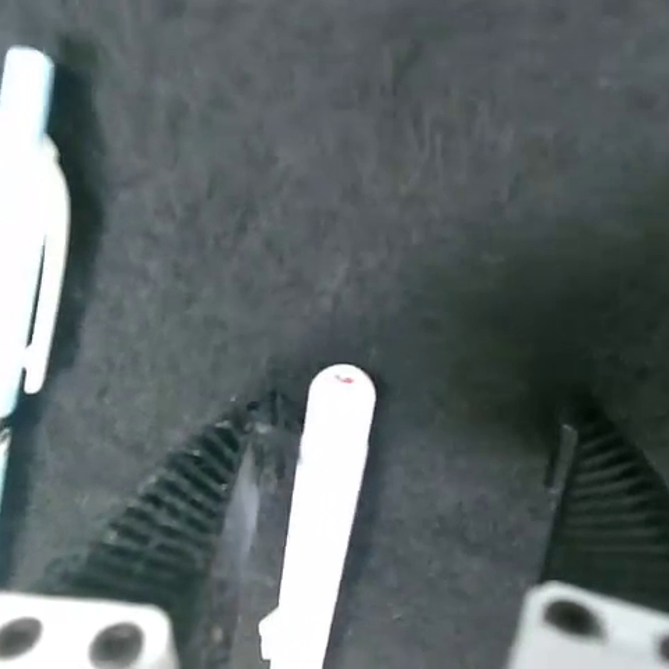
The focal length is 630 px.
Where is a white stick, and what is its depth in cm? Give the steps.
Location: (328, 509)
Endpoints: (290, 512), (353, 525)
Apparent size = √((353 − 290)² + (525 − 512)²) = 64 px
True size ≈ 1.3 cm
Depth = focal length × true size ÷ apparent size = 630 × 1.3 ÷ 64 = 12.8 cm
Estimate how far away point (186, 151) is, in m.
0.10
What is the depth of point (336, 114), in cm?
9.0
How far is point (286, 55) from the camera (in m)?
0.09
